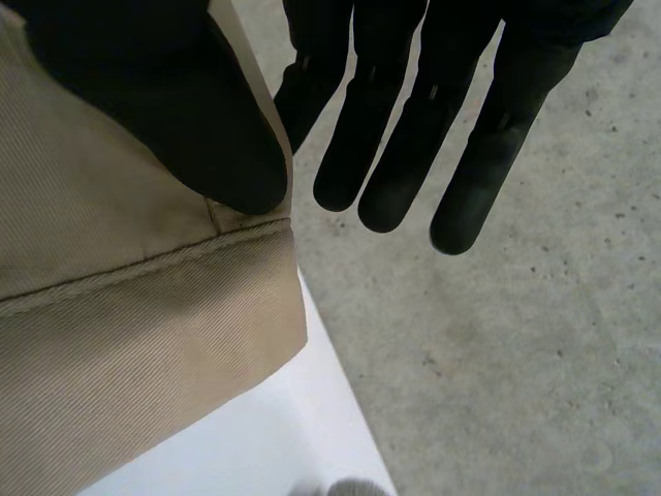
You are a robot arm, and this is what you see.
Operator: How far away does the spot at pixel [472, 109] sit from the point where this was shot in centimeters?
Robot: 49.2 cm
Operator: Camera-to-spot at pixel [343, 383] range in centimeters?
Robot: 50.6 cm
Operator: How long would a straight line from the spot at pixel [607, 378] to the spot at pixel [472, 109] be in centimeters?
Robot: 34.5 cm
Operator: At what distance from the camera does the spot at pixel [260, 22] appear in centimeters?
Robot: 56.8 cm
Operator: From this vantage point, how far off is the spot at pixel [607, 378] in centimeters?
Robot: 45.0 cm
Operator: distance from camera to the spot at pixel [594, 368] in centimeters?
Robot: 45.4 cm
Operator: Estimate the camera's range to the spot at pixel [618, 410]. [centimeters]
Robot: 44.7 cm
